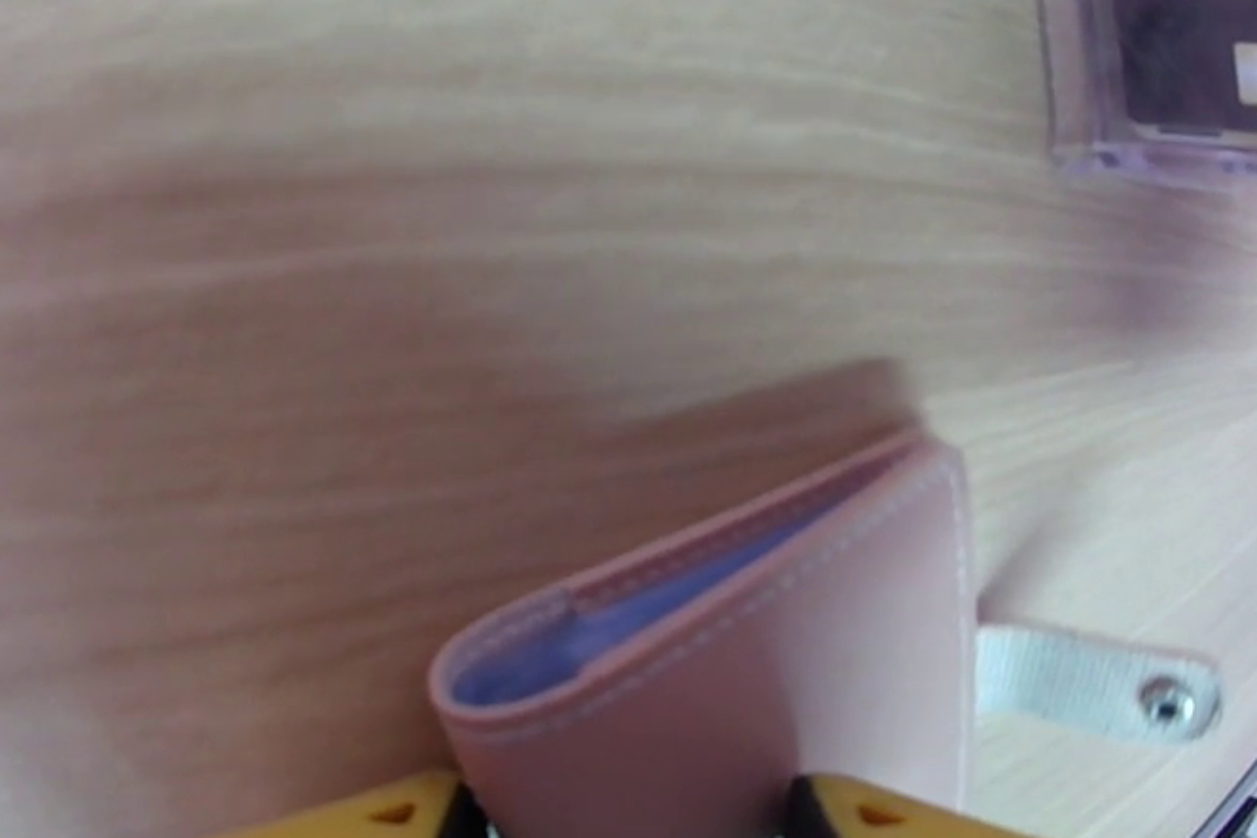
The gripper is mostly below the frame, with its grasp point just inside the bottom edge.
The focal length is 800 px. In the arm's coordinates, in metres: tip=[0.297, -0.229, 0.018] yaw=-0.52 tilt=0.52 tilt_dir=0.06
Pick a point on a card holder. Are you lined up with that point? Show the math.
Card holder: pixel (712, 678)
Where the gripper would land: (640, 806)
Gap right in the picture: about 0.005 m
Gap up in the picture: about 0.022 m
Picture right, in the arm's axes = (cos(yaw), sin(yaw)) = (cos(-0.52), sin(-0.52)) = (0.868, -0.497)
Picture up, in the arm's axes = (-sin(yaw), cos(yaw)) = (0.497, 0.868)
Move = gap right * picture right + gap up * picture up = 0.005 * (0.868, -0.497) + 0.022 * (0.497, 0.868) = (0.015, 0.017) m
New position = tip + move = (0.297, -0.229) + (0.015, 0.017) = (0.312, -0.212) m
Distance to move = sqrt(0.015^2 + 0.017^2) = 0.023 m
Lined up (within 0.02 m)? 0.023 >= 0.02, so no
